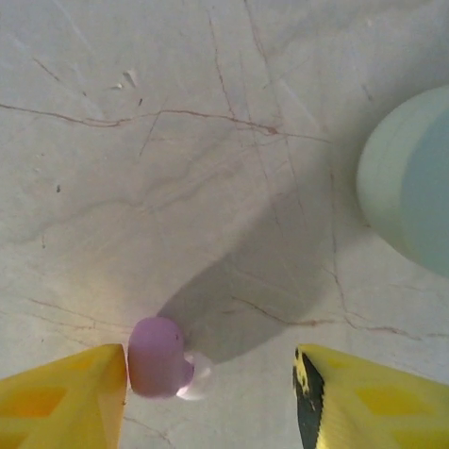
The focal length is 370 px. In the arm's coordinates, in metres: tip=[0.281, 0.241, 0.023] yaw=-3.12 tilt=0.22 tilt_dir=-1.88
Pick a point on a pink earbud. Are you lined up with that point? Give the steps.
Pink earbud: pixel (158, 357)
Where the gripper would land: (205, 340)
Offset right in the picture ≈ -0.012 m
Offset up in the picture ≈ 0.003 m
Picture right, in the arm's axes = (cos(yaw), sin(yaw)) = (cos(-3.12), sin(-3.12)) = (-1.000, -0.022)
Picture up, in the arm's axes = (-sin(yaw), cos(yaw)) = (0.022, -1.000)
Move = offset right × picture right + offset up × picture up = -0.012 × (-1.000, -0.022) + 0.003 × (0.022, -1.000) = (0.012, -0.003) m
New position = tip + move = (0.281, 0.241) + (0.012, -0.003) = (0.293, 0.238) m
Distance to move = √(0.012² + (-0.003)²) = 0.012 m
Lined up (within 0.02 m)? 0.012 < 0.02, so yes
